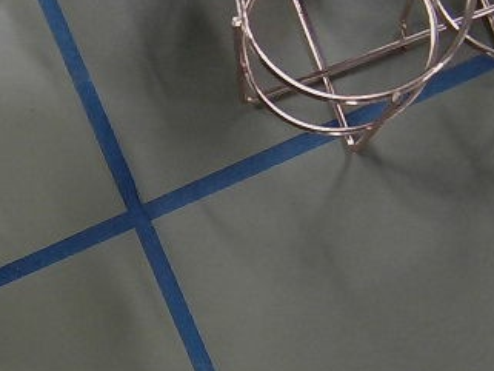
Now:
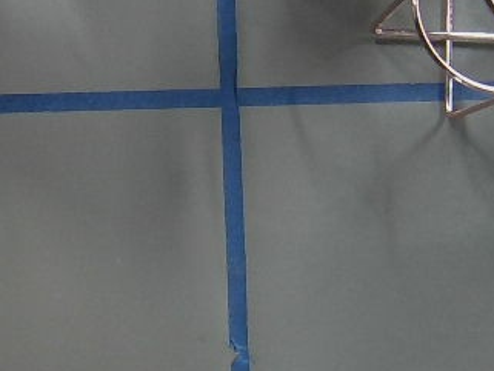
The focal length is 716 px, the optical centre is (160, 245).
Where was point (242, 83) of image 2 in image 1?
[146, 198]
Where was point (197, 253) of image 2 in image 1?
out of view
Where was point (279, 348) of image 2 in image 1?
out of view
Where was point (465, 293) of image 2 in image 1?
[441, 313]
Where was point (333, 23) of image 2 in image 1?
[208, 108]
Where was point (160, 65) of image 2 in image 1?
[66, 211]
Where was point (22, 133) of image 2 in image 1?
out of view
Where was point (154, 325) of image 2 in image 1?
out of view
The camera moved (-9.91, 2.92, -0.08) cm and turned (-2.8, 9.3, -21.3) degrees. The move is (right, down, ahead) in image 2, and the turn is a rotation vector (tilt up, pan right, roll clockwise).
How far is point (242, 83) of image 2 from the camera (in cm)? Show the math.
Match in image 1: (146, 198)
Lens distortion: small
Corrected for the turn = (146, 198) rotated by (2.8, -9.3, 21.3) degrees = (56, 139)
Disparity in x = 56 - 242 = -186 px
Pixels from centre = 56 - 160 = -104 px
Depth = (focal length · move right - pixels from centre · move ahead) / disparity = (716 · (-9.91) - (-104) · (-0.08)) / (-186) = (-7095.56 - 8.32) / (-186) = -7103.88 / (-186) = 38.2 cm
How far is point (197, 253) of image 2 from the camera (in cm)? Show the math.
Match in image 1: out of view, so can't triangulate
Depth ≈ 37.7 cm
